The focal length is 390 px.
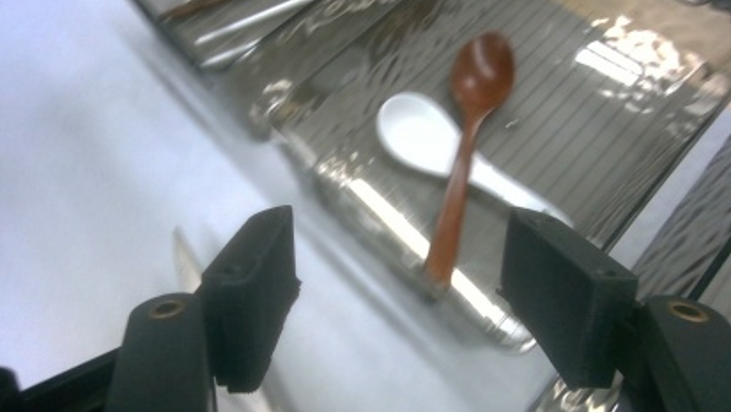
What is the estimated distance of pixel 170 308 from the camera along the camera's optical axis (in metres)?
0.066

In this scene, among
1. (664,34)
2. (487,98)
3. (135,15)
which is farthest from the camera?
(135,15)

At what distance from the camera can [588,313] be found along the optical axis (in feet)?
0.228

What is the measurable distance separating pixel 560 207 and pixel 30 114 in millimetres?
384

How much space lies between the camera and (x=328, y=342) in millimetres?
219

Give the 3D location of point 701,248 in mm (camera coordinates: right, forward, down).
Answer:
(195, 221, 25)

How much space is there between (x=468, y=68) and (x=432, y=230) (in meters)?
0.110

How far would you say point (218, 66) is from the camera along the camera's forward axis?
0.948ft

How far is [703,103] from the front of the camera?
0.253 m

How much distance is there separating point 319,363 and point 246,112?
17.7 centimetres

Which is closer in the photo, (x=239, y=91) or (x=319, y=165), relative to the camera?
(x=319, y=165)

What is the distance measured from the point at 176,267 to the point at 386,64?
0.200m

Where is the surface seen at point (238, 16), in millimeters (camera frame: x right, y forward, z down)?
(-101, 305, -151)

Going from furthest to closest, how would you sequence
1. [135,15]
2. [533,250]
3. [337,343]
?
[135,15] → [337,343] → [533,250]

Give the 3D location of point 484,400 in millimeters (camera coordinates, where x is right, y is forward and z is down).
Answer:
(63, 203, 104)

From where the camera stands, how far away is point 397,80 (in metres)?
0.275

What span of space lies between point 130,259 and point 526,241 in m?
0.245

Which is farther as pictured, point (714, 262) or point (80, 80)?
point (80, 80)

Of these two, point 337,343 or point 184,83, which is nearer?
point 337,343

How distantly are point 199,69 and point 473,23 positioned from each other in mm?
210

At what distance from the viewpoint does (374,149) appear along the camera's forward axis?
10.16 inches

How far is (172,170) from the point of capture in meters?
0.265

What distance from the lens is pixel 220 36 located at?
0.297 metres
